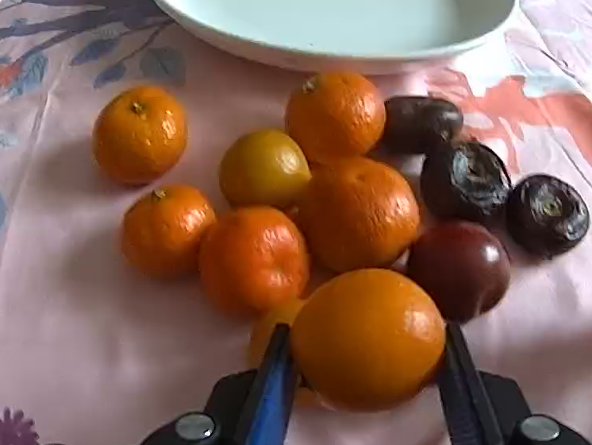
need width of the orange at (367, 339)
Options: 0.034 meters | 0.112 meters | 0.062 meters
0.034 meters

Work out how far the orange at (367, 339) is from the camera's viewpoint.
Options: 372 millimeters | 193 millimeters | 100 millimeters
100 millimeters

